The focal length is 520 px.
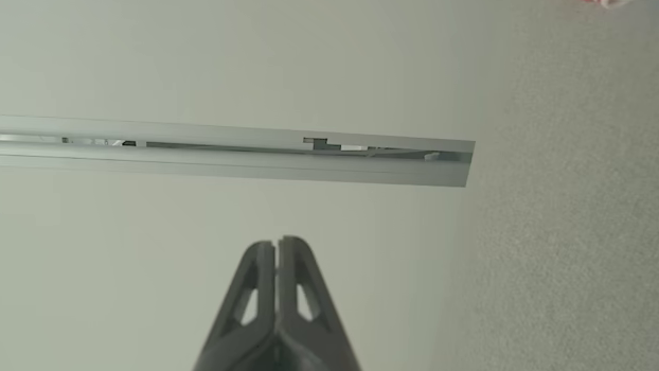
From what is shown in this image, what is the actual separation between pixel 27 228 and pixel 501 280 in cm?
61.2

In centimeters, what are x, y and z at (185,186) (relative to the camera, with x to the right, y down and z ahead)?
(-18.6, 0.0, 66.2)

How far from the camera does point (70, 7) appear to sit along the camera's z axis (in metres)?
0.558

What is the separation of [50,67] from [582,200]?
572mm

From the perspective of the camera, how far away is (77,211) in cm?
67.2

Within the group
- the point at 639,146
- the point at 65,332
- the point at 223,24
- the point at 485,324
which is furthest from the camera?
the point at 65,332

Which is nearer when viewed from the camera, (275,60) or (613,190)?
(613,190)

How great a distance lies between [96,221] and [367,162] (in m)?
0.368

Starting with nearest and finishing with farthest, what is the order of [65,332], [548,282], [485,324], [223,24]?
[548,282], [485,324], [223,24], [65,332]

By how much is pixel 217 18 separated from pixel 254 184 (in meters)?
0.211

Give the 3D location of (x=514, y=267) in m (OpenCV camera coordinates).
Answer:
(0.117, 0.052, 0.353)

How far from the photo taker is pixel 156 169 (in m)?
0.649

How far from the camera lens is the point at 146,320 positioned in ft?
2.489

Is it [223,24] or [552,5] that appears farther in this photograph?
[223,24]

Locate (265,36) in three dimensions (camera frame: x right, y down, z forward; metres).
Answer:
(-0.073, -0.169, 0.583)

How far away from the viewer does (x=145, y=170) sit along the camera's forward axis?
65.0cm

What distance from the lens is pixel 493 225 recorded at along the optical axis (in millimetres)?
395

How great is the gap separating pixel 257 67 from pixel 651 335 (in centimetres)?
47.3

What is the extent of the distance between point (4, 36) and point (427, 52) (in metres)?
0.490

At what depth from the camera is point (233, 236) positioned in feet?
2.299

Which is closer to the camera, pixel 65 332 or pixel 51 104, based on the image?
pixel 51 104

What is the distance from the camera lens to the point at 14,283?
0.719m

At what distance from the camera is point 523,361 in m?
0.329
